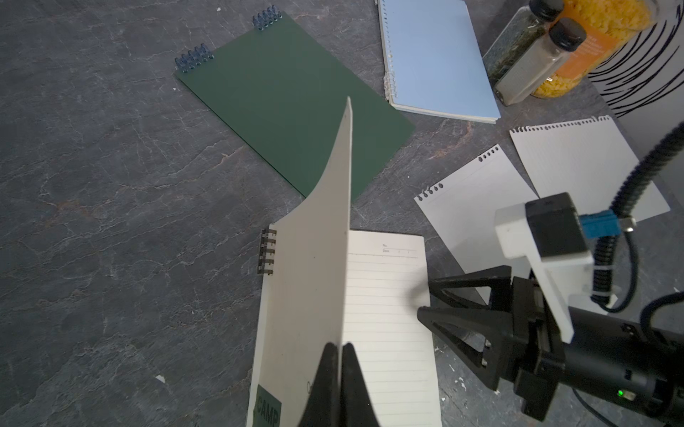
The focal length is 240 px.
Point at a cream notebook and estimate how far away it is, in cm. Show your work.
Position in the image: (385, 309)
Opposite edges: (259, 263), (426, 263)
Size in the image = 426 - 259 = 167 px
Actual size ≈ 18.6 cm
Distance from the camera = focal length · actual size / size in the image = 240 · 18.6 / 167 = 26.7 cm
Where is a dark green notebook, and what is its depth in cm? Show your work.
Position in the image: (274, 85)
Opposite edges: (228, 43), (375, 175)
Size in the image = √((375 - 228)² + (175 - 43)²) = 198 px
Actual size ≈ 26.3 cm
Distance from the camera = focal length · actual size / size in the image = 240 · 26.3 / 198 = 31.9 cm
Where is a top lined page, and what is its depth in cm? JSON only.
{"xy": [385, 332], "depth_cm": 24.9}
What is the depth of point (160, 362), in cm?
20.6
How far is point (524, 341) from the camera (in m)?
0.174
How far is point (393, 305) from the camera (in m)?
0.260
